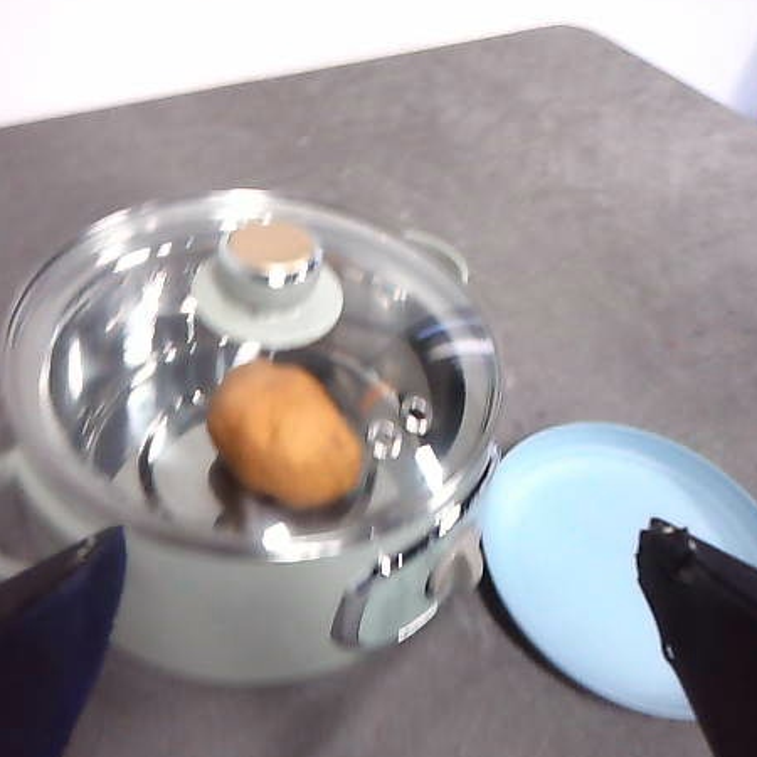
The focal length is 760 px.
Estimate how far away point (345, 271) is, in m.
0.455
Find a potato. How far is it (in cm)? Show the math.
Position in the image: (281, 434)
Opposite edges: (237, 368), (326, 503)
Apparent size = √((326 - 237)² + (503 - 368)²) = 162 px
True size ≈ 8.9 cm
Distance from the camera = focal length × true size / apparent size = 760 × 8.9 / 162 = 41.8 cm
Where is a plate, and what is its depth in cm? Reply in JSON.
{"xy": [572, 493], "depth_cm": 51.2}
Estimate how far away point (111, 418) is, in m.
0.415
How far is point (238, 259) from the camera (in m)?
0.331
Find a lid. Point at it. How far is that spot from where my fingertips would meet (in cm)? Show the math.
Where the fingertips would meet: at (385, 547), depth ≈ 13.3 cm
Lid: at (169, 295), depth ≈ 42.9 cm
Ahead = object depth - fingertip depth = 42.9 - 13.3 = 29.6 cm
Right of the fingertips ≈ -12.2 cm
Down from the fingertips ≈ -8.2 cm
Distance = √(ahead² + right² + down²) = √(29.6² + (-12.2)² + (-8.2)²) = 33.0 cm
